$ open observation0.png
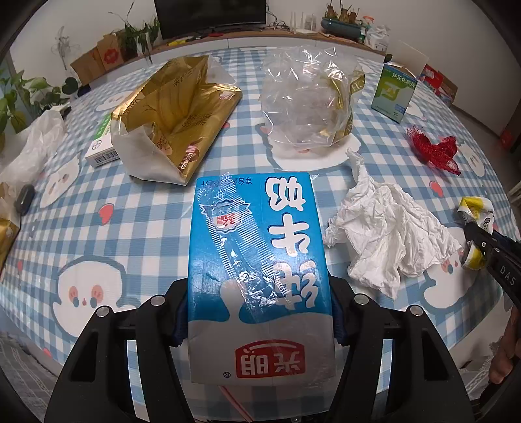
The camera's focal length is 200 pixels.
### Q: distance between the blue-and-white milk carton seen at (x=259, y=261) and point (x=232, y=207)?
30 mm.

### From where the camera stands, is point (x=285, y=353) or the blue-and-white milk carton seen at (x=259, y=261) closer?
Point (x=285, y=353).

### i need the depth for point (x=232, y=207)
98 mm.

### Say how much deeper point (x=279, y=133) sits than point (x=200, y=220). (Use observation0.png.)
71 mm.

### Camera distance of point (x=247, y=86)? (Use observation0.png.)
242 mm.

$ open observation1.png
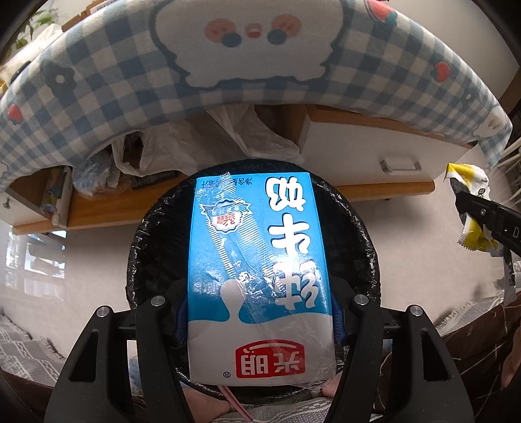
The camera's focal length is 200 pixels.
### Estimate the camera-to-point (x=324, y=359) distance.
64 mm.

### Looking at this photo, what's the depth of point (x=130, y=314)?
68 mm.

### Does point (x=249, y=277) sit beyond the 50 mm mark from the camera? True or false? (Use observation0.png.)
True.

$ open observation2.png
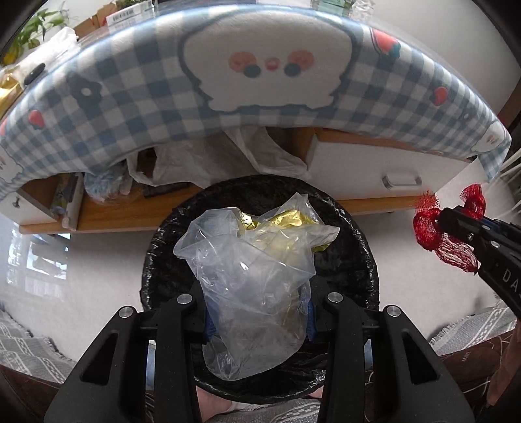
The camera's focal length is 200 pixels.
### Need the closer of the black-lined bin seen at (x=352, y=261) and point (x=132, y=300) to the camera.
The black-lined bin seen at (x=352, y=261).

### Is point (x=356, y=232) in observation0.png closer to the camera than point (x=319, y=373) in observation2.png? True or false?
True.

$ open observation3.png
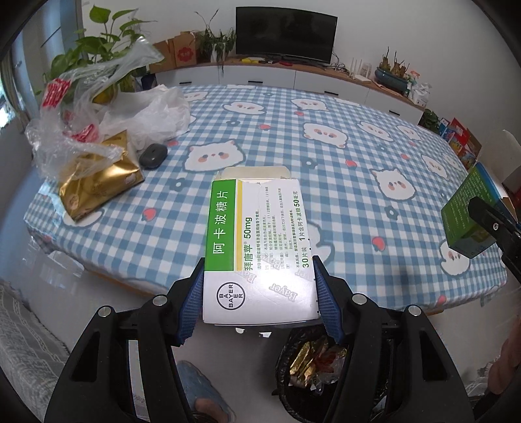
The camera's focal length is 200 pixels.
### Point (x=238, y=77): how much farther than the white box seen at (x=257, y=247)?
1130 mm.

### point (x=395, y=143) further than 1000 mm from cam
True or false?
False.

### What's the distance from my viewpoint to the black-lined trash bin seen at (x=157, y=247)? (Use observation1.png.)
215 mm.

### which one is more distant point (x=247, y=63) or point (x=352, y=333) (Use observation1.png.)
Point (x=247, y=63).

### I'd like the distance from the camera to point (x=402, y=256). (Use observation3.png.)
231 mm.

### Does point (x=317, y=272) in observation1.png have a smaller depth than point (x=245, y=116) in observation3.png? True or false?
True.

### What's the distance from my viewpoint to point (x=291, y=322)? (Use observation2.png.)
93 mm.

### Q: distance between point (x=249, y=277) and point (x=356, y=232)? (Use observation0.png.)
71 mm.

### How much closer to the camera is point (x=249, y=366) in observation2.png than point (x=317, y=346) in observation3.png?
380 mm.

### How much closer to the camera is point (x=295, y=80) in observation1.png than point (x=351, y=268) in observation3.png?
112 mm.

